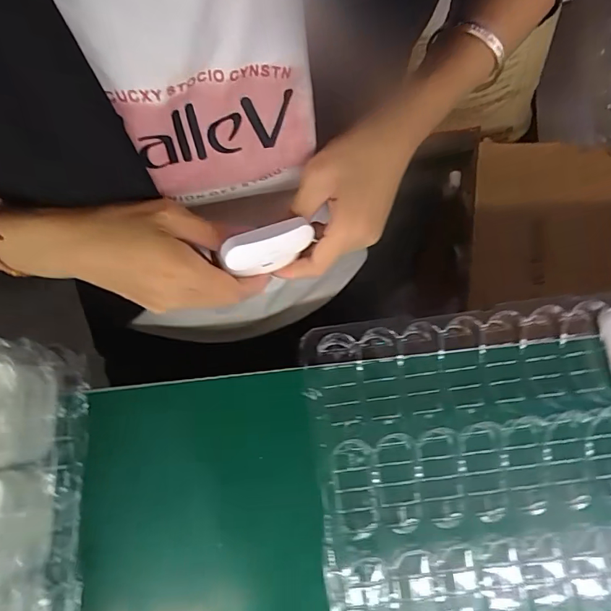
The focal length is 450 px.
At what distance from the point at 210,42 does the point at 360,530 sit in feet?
1.053

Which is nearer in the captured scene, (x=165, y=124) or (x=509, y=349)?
(x=165, y=124)

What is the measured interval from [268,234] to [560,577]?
316mm

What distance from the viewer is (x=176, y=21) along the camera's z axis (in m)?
0.212

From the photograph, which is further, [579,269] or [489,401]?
[579,269]

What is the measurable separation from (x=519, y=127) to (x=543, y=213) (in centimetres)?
28.0

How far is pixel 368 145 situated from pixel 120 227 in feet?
0.560

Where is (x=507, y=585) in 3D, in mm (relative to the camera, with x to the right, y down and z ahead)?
(142, 196, 315)

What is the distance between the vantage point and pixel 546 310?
333mm

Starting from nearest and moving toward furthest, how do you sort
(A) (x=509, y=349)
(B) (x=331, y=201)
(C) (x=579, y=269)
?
(B) (x=331, y=201) < (A) (x=509, y=349) < (C) (x=579, y=269)

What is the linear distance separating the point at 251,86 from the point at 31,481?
29.4 centimetres

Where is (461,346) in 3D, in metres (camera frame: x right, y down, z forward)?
(0.119, 0.031, 0.344)

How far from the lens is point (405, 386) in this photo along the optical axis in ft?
1.124

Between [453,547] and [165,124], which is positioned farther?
[453,547]

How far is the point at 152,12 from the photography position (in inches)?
8.11

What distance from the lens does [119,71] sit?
22.5 centimetres

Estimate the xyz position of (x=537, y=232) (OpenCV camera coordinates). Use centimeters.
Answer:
(37.4, -11.7, 72.6)

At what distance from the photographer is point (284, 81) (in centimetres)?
26.3

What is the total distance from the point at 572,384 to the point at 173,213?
1.036 ft

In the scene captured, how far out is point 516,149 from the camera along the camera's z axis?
2.435 feet

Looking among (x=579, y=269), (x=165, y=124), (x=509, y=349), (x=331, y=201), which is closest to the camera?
(x=165, y=124)

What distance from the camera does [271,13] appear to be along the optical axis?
22.8cm

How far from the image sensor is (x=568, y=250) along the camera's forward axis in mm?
700
